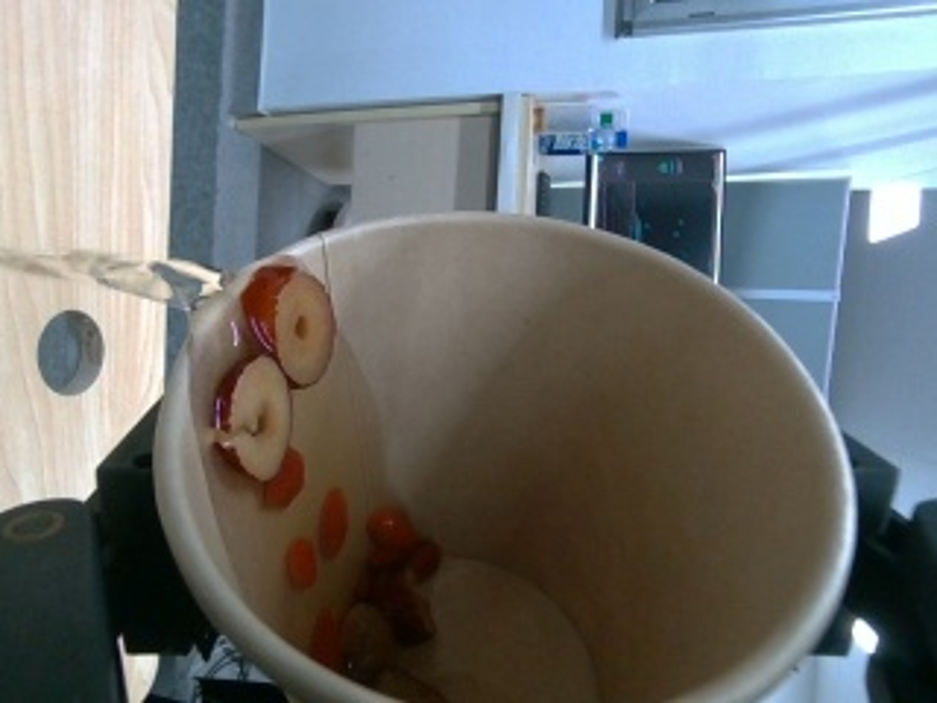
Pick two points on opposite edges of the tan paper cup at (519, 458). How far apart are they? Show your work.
True size ~ 7.3 cm
Edges: (156, 458), (844, 458)
Apparent size = 844 - 156 = 688 px
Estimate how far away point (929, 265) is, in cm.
227.9
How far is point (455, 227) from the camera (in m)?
0.100
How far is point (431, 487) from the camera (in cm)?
13.8
